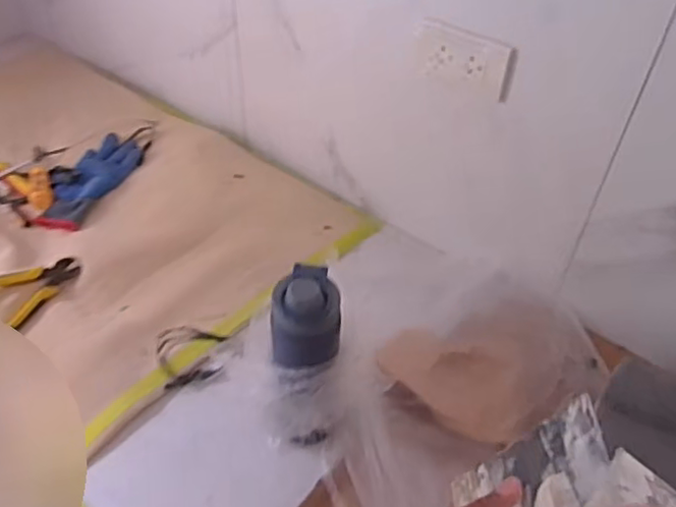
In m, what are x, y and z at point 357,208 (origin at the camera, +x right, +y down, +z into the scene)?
(0.033, -0.077, 1.104)

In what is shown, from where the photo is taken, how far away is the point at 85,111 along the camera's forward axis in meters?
1.278

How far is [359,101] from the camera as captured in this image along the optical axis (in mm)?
982

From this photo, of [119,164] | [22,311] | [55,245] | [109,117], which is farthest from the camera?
[109,117]

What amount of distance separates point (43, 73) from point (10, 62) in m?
0.102

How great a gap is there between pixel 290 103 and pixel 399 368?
506 mm

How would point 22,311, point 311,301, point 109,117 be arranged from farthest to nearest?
1. point 109,117
2. point 22,311
3. point 311,301

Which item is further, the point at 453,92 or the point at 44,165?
the point at 44,165

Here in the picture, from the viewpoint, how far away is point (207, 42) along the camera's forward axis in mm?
1121

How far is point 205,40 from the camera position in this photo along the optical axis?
3.673 feet

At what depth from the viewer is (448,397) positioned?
822 millimetres

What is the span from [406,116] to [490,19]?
204mm

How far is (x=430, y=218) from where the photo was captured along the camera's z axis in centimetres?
100.2

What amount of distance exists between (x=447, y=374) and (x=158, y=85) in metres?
0.836

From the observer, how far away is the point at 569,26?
27.61 inches

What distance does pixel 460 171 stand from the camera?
921 millimetres

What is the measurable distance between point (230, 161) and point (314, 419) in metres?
0.573

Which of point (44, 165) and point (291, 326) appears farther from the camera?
point (44, 165)

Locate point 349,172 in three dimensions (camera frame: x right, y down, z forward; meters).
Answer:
(0.019, -0.136, 1.087)

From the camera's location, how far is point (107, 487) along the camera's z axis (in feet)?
2.461

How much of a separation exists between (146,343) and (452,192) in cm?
48.8

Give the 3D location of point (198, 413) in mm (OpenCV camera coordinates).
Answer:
(-180, 206, 820)
